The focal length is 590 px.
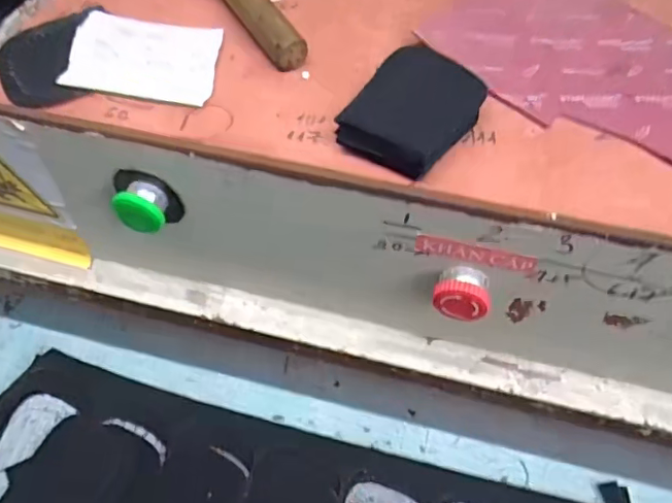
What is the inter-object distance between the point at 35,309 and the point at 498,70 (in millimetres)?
533

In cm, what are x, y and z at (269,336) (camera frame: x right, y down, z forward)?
(-5.6, 7.2, 49.7)

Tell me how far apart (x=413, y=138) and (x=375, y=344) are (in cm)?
18.7

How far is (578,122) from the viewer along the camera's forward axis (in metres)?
0.42

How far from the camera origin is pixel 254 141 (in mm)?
416

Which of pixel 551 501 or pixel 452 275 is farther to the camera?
pixel 551 501

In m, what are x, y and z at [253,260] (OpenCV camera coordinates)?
(-0.080, 0.008, 0.569)

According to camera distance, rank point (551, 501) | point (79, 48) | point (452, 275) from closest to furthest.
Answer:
point (452, 275) < point (79, 48) < point (551, 501)

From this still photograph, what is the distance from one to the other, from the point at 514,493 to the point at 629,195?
0.29 m

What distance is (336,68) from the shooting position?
470 millimetres

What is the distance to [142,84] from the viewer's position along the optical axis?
45.0 centimetres

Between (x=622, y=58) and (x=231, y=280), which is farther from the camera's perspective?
(x=231, y=280)

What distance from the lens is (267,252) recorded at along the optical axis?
0.57m

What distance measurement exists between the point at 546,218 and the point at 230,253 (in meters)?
0.31

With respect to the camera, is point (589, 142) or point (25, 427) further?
point (25, 427)

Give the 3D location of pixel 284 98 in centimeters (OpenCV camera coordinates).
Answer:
(-3.9, -11.6, 44.7)

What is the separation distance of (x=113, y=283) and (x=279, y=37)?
25.9 cm

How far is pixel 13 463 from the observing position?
542 millimetres

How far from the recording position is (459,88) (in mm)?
412

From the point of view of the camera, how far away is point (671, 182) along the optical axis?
0.39 metres

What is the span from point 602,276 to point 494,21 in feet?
0.77

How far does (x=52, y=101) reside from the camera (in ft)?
1.41

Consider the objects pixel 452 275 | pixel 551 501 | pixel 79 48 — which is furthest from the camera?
pixel 551 501
